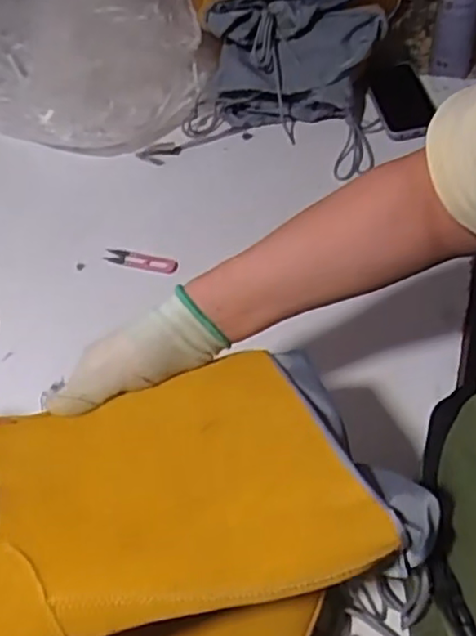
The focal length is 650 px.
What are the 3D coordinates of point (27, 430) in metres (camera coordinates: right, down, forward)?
(-0.140, 0.075, 0.434)

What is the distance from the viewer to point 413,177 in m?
0.450

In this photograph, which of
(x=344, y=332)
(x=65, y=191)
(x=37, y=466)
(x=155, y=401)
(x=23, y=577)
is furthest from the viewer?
(x=65, y=191)

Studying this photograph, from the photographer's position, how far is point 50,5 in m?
0.916

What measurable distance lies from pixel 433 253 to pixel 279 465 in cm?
19.2

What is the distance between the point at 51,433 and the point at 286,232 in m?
0.216

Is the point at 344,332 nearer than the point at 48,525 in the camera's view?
No

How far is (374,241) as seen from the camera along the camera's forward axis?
18.14 inches

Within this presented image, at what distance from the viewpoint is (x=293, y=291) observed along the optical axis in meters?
0.481

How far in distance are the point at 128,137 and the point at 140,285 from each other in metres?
0.241

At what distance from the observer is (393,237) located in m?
0.458

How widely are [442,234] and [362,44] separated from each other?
0.535 meters

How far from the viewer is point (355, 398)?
2.322 ft

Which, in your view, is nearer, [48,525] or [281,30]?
[48,525]

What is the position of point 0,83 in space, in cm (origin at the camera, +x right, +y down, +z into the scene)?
(-34.6, -34.0, 96.5)

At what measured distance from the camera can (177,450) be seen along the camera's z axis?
41.7 centimetres

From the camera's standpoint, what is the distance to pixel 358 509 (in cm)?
35.9

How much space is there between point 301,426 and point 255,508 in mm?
71

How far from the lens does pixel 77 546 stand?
13.84 inches

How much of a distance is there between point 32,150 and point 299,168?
405 millimetres

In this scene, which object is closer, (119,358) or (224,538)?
(224,538)

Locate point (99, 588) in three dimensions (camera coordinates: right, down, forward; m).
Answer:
(-0.072, 0.140, 0.333)

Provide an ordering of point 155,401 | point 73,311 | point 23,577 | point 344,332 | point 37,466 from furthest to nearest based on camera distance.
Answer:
point 73,311, point 344,332, point 155,401, point 37,466, point 23,577
